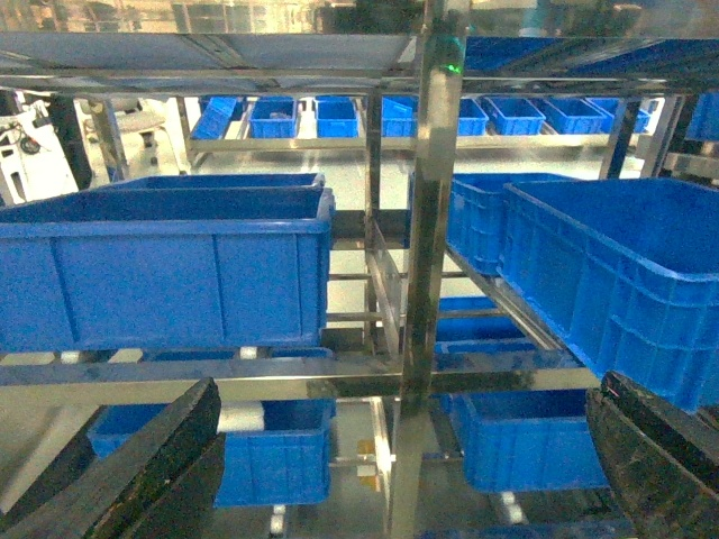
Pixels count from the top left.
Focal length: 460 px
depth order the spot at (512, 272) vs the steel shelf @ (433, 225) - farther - The spot at (512, 272)
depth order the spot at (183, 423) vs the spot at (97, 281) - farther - The spot at (97, 281)
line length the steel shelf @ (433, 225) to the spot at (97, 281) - 41.5 cm
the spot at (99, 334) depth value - 58.4 cm
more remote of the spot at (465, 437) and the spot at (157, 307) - The spot at (465, 437)
